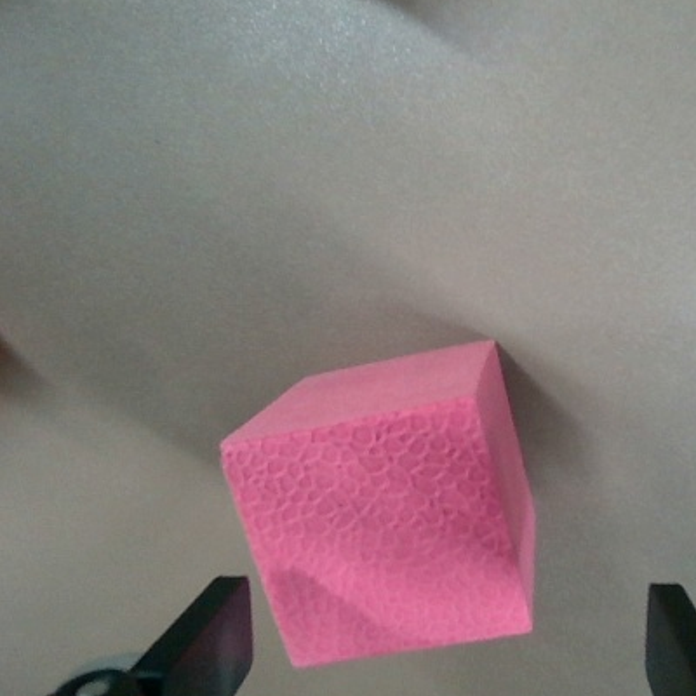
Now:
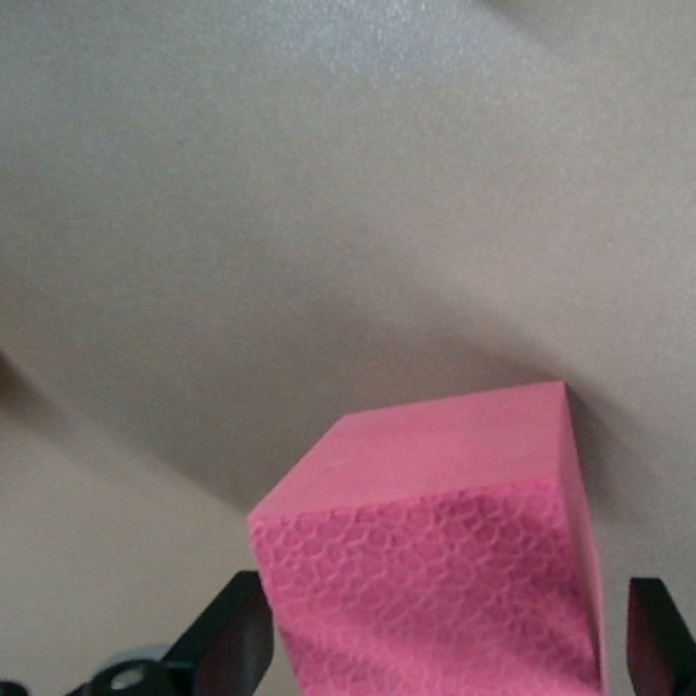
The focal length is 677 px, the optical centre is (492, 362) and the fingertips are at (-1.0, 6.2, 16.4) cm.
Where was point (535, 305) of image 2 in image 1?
[467, 274]
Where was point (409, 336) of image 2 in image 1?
[360, 305]
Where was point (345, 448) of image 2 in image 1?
[304, 396]
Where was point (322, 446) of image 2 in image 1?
[286, 397]
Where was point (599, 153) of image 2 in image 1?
[516, 143]
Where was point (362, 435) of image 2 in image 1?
[320, 387]
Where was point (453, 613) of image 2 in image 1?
[395, 518]
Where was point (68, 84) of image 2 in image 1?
[57, 93]
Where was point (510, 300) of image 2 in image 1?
[446, 270]
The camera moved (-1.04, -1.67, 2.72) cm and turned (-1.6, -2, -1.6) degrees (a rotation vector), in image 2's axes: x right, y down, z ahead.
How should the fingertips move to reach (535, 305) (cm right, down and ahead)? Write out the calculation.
Match in image 1: (467, 274)
Lens distortion: small
Without the rotation = (467, 274) rotated by (1.6, 2, 1.6) degrees = (493, 254)
Parallax in y = 254 − 305 = -51 px
Pixels from centre = 254 − 362 = -108 px
Depth = (focal length × move down − pixels from centre × move ahead) ÷ parallax = (677 × (-1.67) − (-108) × 2.72) ÷ (-51) = (-1130.59 − (-293.76)) ÷ (-51) = -836.83 ÷ (-51) = 16.4 cm
Right of the camera = (x − centre x) × depth ÷ focal length = (535 − 492) × 16.4 ÷ 677 = 1.0 cm
Down from the camera = (y − centre y) × depth ÷ focal length = (305 − 362) × 16.4 ÷ 677 = -1.4 cm
From the fingertips = (right, down, depth) − fingertips = (1.0, -1.4, 16.4) − (-1.0, 6.2, 16.4) = (2.0, -7.6, 0.0) cm
Is that point where the fingertips would close? no
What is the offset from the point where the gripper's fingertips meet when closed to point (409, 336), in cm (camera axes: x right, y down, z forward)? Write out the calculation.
Match in image 1: (360, 305)
Lens distortion: small
Without the rotation = (360, 305) rotated by (1.6, 2, 1.6) degrees = (386, 283)
Parallax in y = 283 − 336 = -53 px
Pixels from centre = 283 − 362 = -79 px
Depth = (focal length × move down − pixels from centre × move ahead) ÷ parallax = (677 × (-1.67) − (-79) × 2.72) ÷ (-53) = (-1130.59 − (-214.88)) ÷ (-53) = -915.71 ÷ (-53) = 17.3 cm
Right of the camera = (x − centre x) × depth ÷ focal length = (409 − 492) × 17.3 ÷ 677 = -2.1 cm
Down from the camera = (y − centre y) × depth ÷ focal length = (336 − 362) × 17.3 ÷ 677 = -0.7 cm
From the fingertips = (right, down, depth) − fingertips = (-2.1, -0.7, 17.3) − (-1.0, 6.2, 16.4) = (-1.1, -6.9, 0.9) cm
Is that point where the fingertips would close? no
